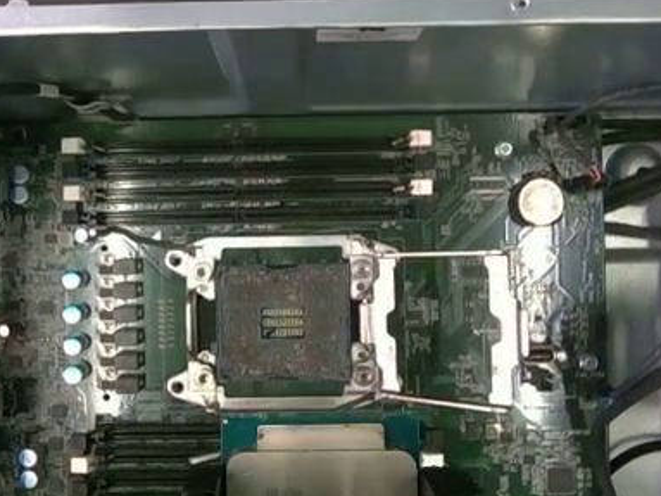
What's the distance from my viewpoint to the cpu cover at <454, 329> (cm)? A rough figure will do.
around 31 cm

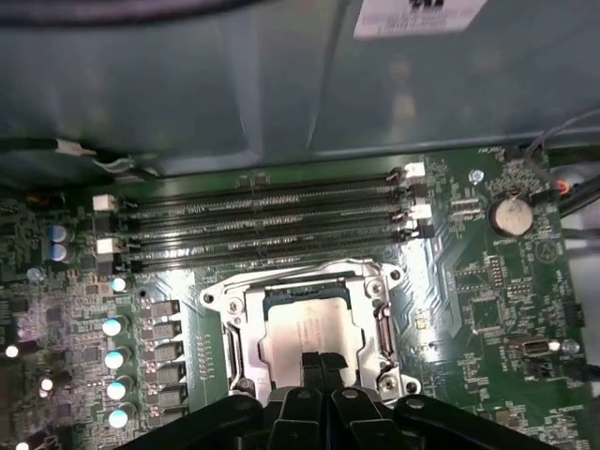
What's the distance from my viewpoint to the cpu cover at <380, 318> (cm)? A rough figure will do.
around 18 cm

